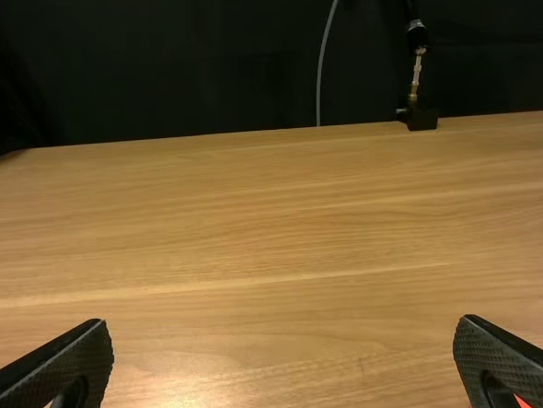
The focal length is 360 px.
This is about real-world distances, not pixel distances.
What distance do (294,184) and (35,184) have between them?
34.5 cm

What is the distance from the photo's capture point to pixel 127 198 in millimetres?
439

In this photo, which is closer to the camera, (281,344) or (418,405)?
(418,405)

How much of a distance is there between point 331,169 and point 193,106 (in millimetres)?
324

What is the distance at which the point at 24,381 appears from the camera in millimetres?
60

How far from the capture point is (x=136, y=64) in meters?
0.62

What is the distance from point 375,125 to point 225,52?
0.29 meters

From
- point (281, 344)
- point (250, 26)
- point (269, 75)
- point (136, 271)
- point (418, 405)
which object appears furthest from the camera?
point (269, 75)

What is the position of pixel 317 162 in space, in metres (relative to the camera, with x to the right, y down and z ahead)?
(0.062, -0.056, 0.492)

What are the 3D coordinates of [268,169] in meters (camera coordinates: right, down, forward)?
(-0.004, -0.047, 0.483)

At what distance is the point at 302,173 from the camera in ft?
1.54

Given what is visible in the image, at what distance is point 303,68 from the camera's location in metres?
0.65

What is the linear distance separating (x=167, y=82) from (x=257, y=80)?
16.0 cm

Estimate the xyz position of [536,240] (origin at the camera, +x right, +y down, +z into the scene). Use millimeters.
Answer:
(251, 35, 334)

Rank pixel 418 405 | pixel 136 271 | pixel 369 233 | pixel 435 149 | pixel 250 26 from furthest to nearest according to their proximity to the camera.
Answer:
pixel 250 26, pixel 435 149, pixel 369 233, pixel 136 271, pixel 418 405

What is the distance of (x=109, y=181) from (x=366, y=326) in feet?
1.23

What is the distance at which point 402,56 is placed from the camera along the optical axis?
64.7 cm

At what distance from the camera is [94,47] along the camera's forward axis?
60.3 centimetres

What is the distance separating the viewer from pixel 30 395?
59mm

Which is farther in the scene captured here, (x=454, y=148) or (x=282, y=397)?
(x=454, y=148)

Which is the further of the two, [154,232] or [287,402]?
[154,232]

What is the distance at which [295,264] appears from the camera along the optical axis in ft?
1.06

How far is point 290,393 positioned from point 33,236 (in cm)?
32.0
